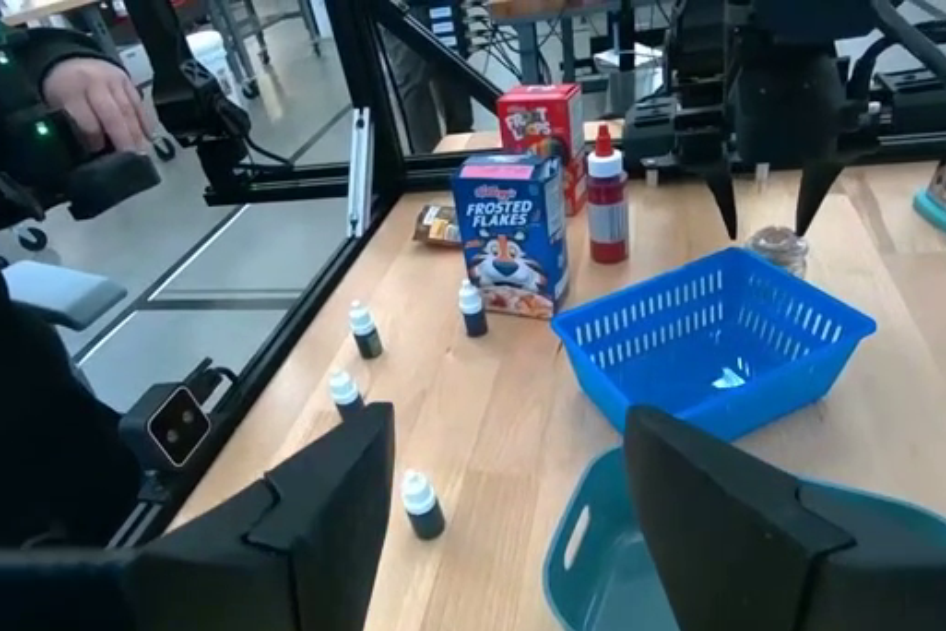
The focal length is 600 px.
(1) How deep is the cereal box at (506, 185) relative to the fingertips, in the gripper's pointing direction? Roughly is fine. Use a full sentence.
Solution: Along the gripper's pointing direction, the cereal box at (506, 185) lies ahead of the fingertips by 0.34m.
